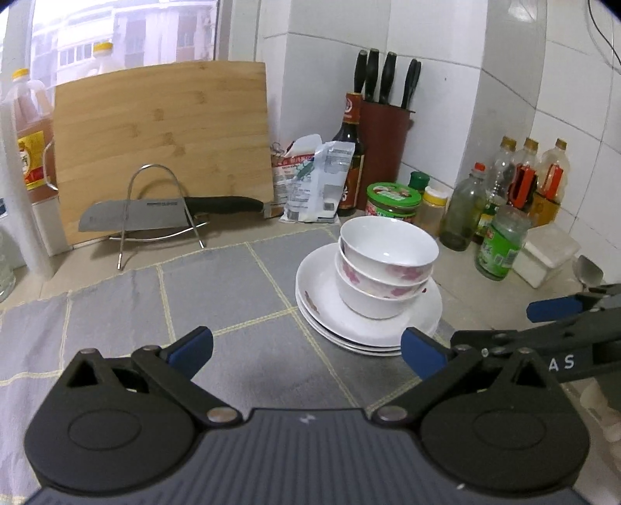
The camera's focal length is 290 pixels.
Find the depth of the grey checked mat seen at [217, 288].
=> 0.373 m.
Depth to the surface at [476, 39], please.
=> 0.336 m.
Can you see whether the surface at [122, 139] or the surface at [330, 17] is farther from the camera?
=> The surface at [330, 17].
